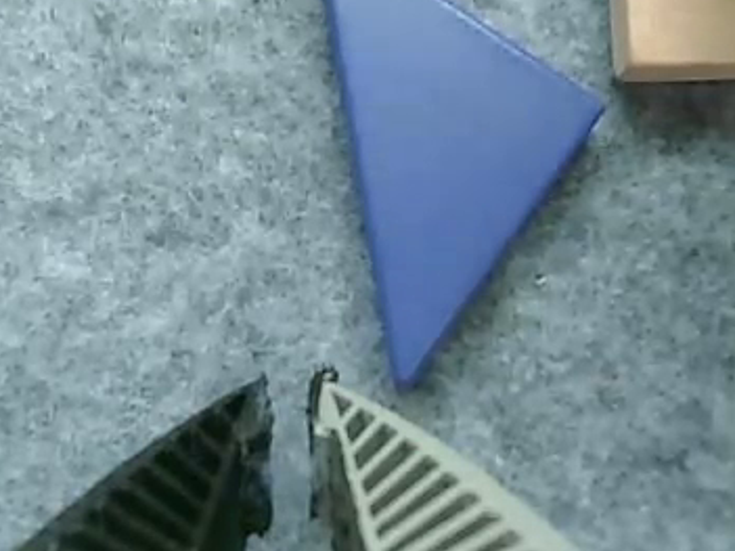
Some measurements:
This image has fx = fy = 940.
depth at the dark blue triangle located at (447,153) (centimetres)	12.6
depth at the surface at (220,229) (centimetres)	13.5
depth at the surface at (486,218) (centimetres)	12.6
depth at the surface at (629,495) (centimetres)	13.3
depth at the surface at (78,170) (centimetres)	13.5
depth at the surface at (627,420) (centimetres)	13.3
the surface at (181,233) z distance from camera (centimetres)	13.5
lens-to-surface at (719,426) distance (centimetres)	13.3
